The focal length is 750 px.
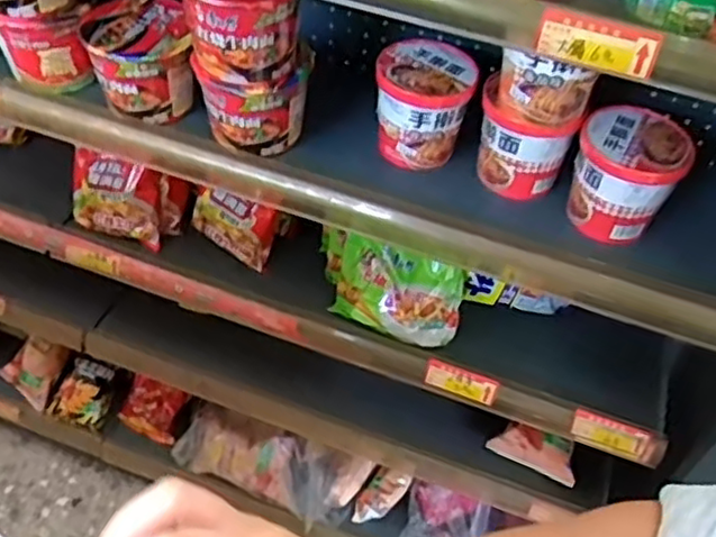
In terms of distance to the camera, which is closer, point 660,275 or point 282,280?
point 660,275

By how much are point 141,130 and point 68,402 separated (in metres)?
0.791

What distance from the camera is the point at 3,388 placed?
1527mm

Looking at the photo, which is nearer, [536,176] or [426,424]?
[536,176]

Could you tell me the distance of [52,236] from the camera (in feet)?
3.582

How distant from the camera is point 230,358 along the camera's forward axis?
124.4 cm

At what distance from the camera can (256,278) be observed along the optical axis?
107.1 cm

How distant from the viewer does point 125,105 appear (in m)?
0.877

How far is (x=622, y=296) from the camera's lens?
2.561 ft

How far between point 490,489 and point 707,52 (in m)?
0.782

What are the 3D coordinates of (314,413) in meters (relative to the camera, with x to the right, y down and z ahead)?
(-0.072, 0.239, 1.232)

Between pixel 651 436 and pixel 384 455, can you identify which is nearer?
pixel 651 436

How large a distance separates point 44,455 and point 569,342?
3.745 ft

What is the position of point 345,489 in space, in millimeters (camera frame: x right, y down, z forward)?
(-22, 398, 1356)

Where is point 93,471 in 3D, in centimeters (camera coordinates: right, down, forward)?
(-54.6, 41.9, 156.5)

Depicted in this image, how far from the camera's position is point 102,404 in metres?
1.482

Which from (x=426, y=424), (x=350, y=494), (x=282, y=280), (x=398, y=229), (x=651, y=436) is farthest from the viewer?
(x=350, y=494)

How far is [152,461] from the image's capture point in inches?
58.39

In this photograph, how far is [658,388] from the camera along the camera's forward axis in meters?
0.971

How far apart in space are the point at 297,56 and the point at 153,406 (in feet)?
2.887

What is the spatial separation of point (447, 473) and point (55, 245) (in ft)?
2.249

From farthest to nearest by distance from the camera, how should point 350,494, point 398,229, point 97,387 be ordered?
point 97,387, point 350,494, point 398,229

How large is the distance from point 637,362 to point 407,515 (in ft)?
1.869
